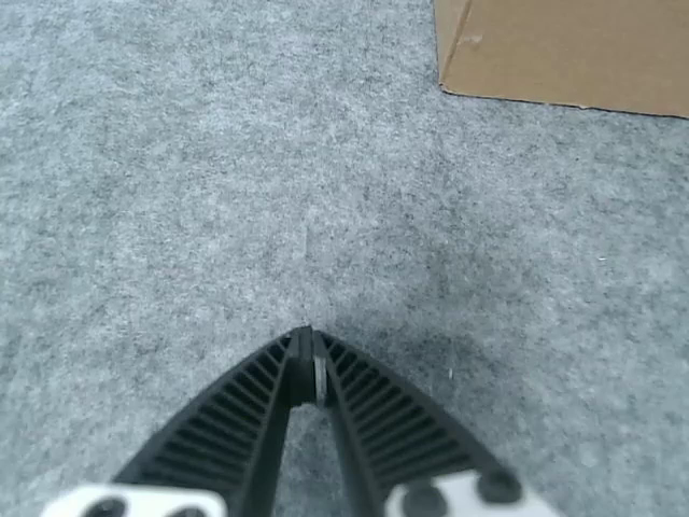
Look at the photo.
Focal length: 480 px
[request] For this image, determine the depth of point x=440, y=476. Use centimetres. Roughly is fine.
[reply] About 8cm.
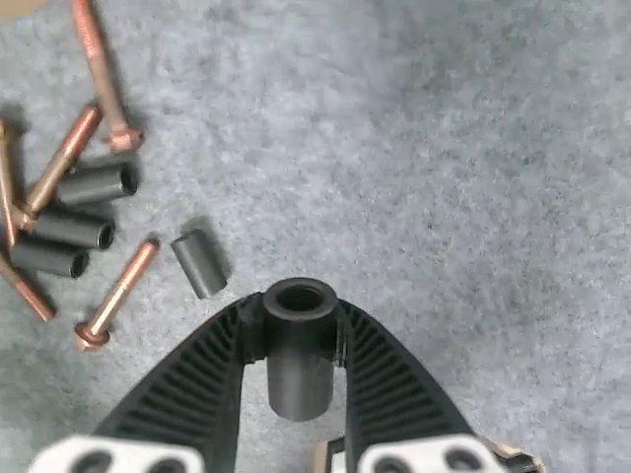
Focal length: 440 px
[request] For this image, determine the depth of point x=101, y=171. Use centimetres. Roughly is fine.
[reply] About 23cm.
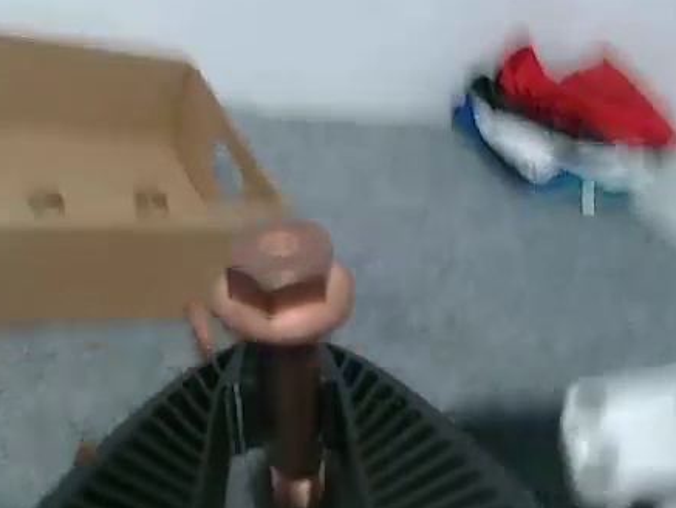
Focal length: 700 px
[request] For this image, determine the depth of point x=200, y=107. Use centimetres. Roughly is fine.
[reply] About 47cm.
